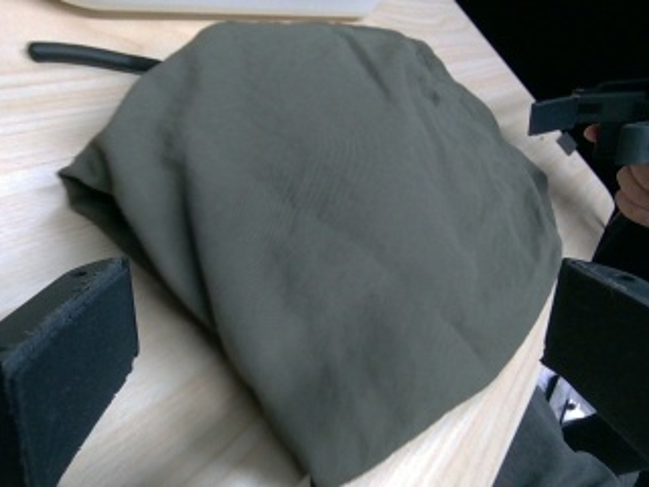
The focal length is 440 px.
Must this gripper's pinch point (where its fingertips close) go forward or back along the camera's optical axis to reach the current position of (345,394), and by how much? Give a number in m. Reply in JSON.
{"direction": "forward", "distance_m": 0.021}

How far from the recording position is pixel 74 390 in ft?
0.21

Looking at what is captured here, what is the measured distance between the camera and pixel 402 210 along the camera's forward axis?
6.53 inches

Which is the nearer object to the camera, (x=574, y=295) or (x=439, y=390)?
(x=574, y=295)

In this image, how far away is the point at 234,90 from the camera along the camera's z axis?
0.15 m

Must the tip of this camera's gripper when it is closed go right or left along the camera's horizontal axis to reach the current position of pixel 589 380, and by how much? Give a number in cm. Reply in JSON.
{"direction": "right", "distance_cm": 4.1}

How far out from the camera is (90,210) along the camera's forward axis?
5.44 inches

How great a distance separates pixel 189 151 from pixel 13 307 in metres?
0.07

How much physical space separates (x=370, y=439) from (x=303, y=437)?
26 millimetres

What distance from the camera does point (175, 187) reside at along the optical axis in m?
0.12

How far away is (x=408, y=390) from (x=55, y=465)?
114 mm

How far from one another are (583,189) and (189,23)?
0.41 meters

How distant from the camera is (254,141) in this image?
14.2 centimetres

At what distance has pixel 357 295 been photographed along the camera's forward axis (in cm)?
14.3

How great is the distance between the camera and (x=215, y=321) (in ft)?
0.41

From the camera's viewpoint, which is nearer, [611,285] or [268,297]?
[611,285]

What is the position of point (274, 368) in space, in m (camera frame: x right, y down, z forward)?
(-0.014, 0.035, 0.123)

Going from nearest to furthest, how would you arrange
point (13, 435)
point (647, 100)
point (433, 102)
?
point (13, 435) < point (433, 102) < point (647, 100)

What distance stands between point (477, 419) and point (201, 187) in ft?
0.51

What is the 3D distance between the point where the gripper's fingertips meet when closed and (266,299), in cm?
2.5

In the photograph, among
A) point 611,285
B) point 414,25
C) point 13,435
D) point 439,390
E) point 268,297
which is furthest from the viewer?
point 414,25

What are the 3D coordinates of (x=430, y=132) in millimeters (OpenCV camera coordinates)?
(49, -51, 206)

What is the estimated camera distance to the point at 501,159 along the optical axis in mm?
263

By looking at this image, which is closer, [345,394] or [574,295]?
[574,295]

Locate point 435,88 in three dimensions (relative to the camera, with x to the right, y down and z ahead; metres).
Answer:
(0.058, -0.083, 0.237)

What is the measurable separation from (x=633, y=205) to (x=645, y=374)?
34.5cm

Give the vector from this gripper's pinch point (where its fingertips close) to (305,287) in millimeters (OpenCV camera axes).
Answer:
(-10, 6, 20)
